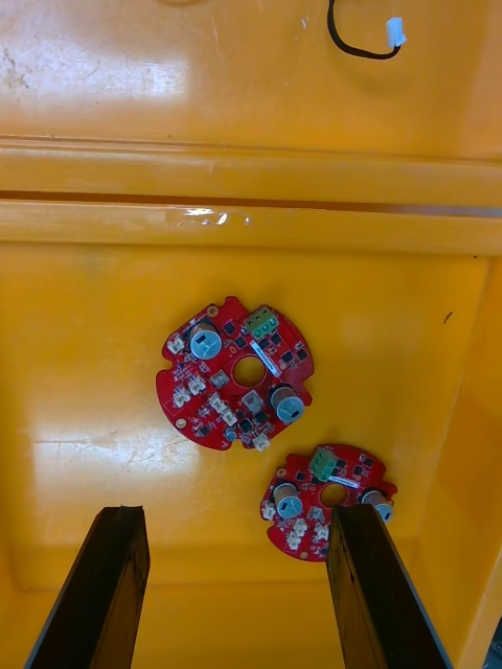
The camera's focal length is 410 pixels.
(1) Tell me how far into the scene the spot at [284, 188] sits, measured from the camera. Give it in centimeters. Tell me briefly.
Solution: The spot at [284, 188] appears at a camera distance of 15.1 centimeters.
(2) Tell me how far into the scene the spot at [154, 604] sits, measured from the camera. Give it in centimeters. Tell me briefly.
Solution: The spot at [154, 604] appears at a camera distance of 30.2 centimeters.
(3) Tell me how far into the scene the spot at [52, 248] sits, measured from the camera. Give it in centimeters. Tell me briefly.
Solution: The spot at [52, 248] appears at a camera distance of 21.5 centimeters.
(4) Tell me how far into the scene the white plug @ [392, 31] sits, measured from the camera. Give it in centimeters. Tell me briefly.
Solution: The white plug @ [392, 31] appears at a camera distance of 15.0 centimeters.
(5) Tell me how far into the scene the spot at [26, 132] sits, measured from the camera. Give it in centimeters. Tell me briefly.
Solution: The spot at [26, 132] appears at a camera distance of 19.6 centimeters.
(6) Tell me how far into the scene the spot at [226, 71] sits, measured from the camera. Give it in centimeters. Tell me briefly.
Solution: The spot at [226, 71] appears at a camera distance of 19.2 centimeters.
